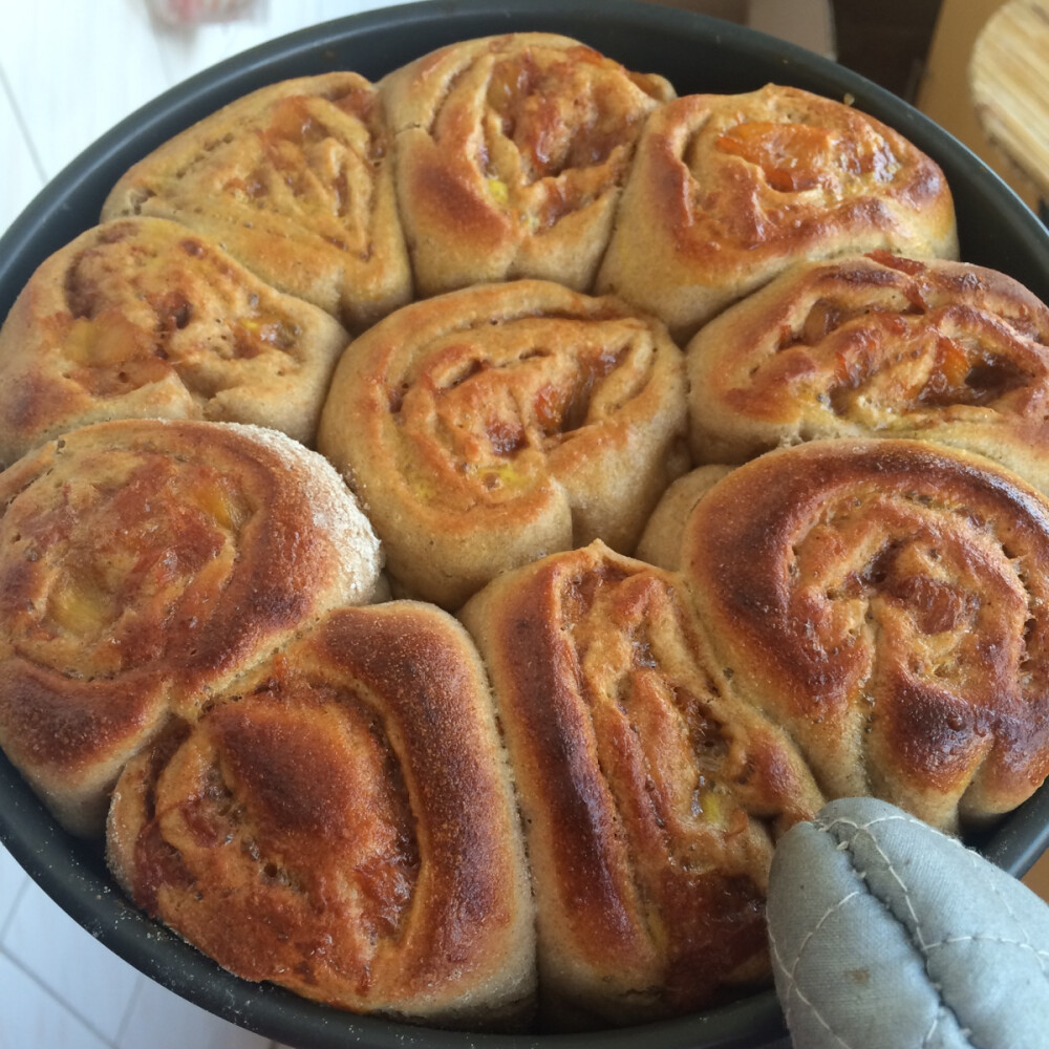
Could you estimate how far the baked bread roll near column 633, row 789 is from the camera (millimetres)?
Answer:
About 311 millimetres.
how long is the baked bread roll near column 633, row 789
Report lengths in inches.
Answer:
Estimated 3.7 inches.
